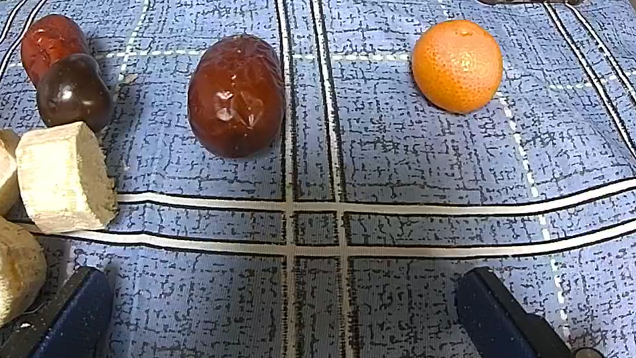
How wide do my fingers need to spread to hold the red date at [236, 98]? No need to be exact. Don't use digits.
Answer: three centimetres
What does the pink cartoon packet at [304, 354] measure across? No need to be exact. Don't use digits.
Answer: no pink cartoon packet in view
